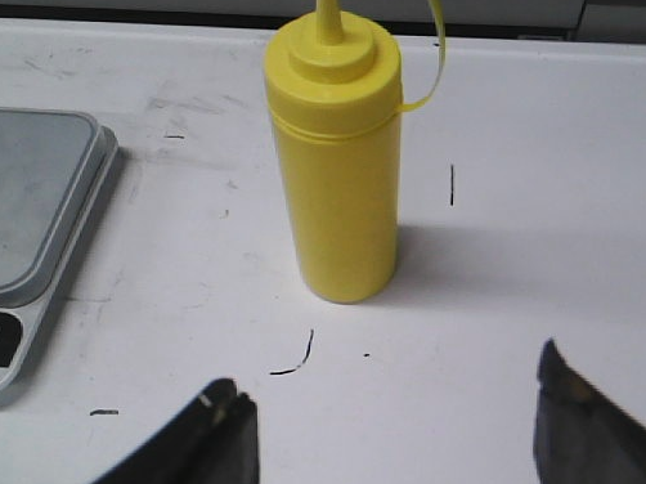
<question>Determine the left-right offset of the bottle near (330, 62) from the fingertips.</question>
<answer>Left by 1.0 inches</answer>
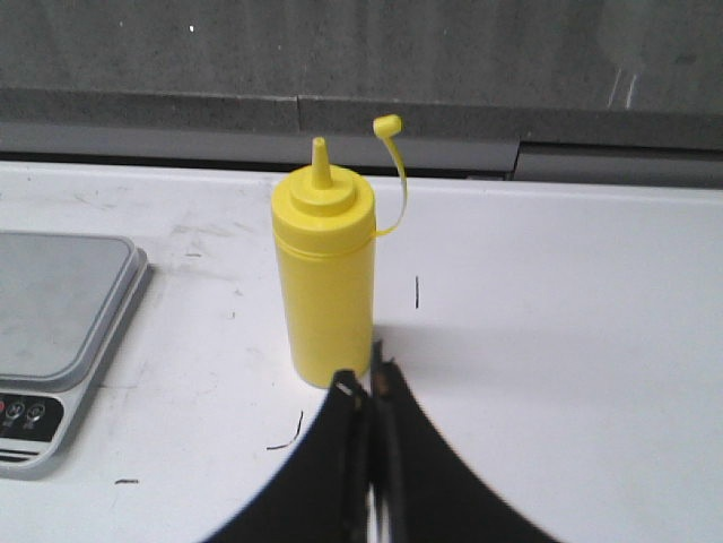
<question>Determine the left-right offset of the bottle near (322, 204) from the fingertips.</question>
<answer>Left by 0.9 inches</answer>
